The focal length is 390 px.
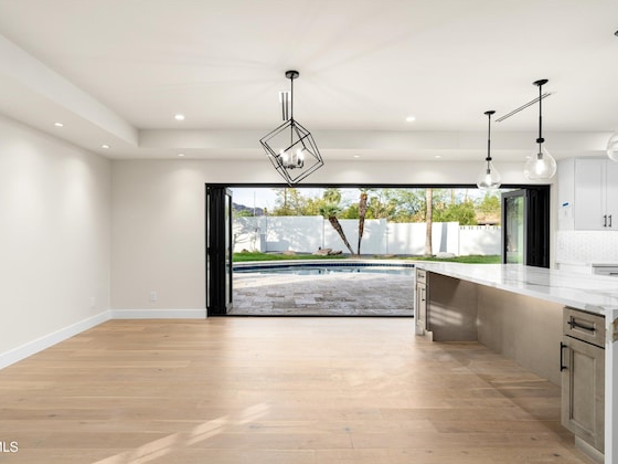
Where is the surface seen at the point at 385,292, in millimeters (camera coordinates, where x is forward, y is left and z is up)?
(9083, -1750, -1383)

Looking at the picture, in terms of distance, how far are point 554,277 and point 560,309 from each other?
26 cm

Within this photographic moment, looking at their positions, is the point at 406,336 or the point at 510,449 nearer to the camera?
the point at 510,449

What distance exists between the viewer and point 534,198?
6293 millimetres

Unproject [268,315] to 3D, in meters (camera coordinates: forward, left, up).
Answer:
(6.03, 0.63, -1.29)

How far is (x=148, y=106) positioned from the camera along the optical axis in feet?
13.8

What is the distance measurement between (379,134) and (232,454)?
424 centimetres

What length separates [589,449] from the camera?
2.27 m

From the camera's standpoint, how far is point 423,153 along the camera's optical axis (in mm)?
5521

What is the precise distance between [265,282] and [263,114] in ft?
21.5

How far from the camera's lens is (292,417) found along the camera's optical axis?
8.85 feet

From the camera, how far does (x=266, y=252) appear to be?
15650 mm

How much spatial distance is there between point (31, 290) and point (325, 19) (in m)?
3.91

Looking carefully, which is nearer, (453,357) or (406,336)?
(453,357)

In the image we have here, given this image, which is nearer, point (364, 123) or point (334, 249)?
point (364, 123)

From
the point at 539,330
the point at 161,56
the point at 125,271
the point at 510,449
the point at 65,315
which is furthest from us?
the point at 125,271

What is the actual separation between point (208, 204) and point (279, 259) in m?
9.16

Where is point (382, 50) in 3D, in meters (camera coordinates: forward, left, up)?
(2.95, -0.54, 1.36)

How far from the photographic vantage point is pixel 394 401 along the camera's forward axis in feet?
9.78

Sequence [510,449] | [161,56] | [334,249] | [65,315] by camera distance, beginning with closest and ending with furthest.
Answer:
1. [510,449]
2. [161,56]
3. [65,315]
4. [334,249]

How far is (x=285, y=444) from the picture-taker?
2.35 m

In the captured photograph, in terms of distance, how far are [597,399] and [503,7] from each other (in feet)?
7.48

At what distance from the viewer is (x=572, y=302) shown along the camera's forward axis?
222 cm
